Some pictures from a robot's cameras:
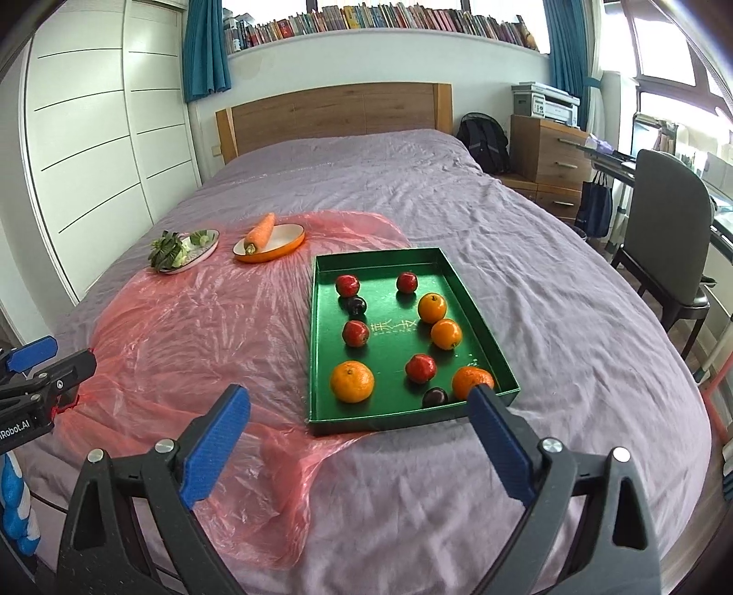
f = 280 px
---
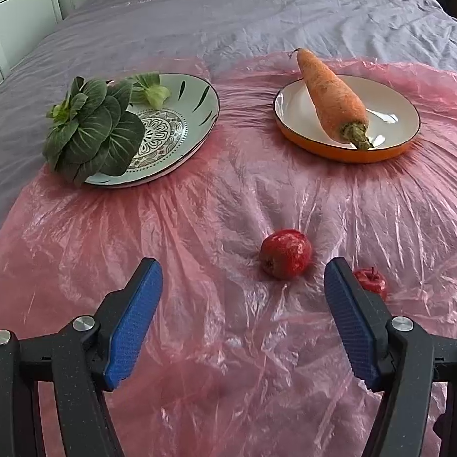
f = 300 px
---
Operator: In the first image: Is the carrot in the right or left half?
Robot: left
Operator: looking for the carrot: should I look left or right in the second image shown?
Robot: right
